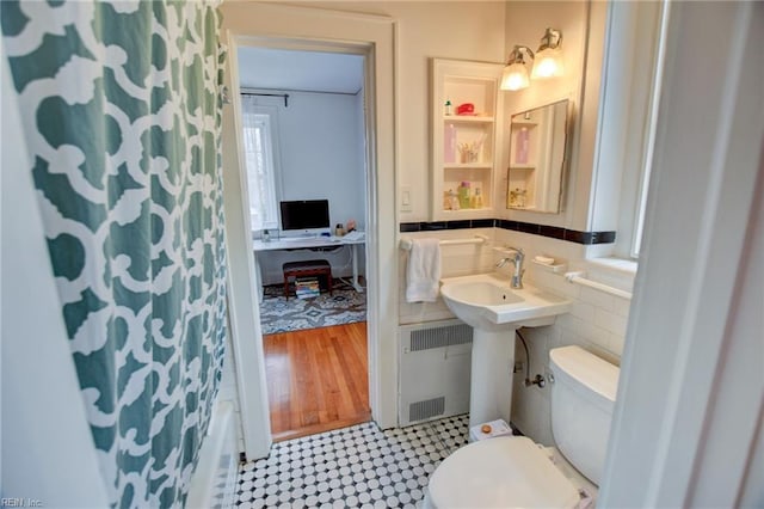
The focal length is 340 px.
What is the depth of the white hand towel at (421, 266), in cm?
172.4
